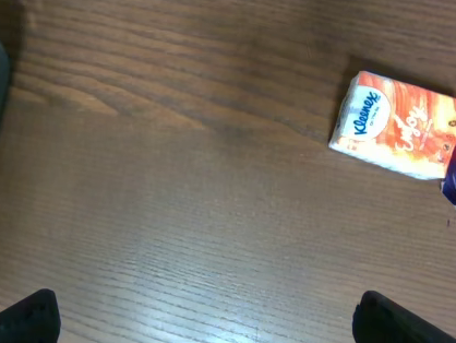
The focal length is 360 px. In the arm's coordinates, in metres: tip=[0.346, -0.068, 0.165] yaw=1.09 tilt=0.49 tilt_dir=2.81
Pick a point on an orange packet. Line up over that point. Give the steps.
Orange packet: at (402, 122)
Where the gripper would land: (220, 236)
Gap right in the picture: about 0.119 m
Gap up in the picture: about 0.080 m
Picture right, in the arm's axes = (cos(yaw), sin(yaw)) = (cos(1.09), sin(1.09)) = (0.462, 0.887)
Picture up, in the arm's axes = (-sin(yaw), cos(yaw)) = (-0.887, 0.462)
Move = gap right * picture right + gap up * picture up = 0.119 * (0.462, 0.887) + 0.080 * (-0.887, 0.462) = (-0.016, 0.143) m
Target = tip + move = (0.346, -0.068) + (-0.016, 0.143) = (0.330, 0.075) m
Distance to move = sqrt((-0.016)^2 + 0.143^2) = 0.144 m
Already lined up (within 0.02 m)? 0.144 >= 0.02, so no
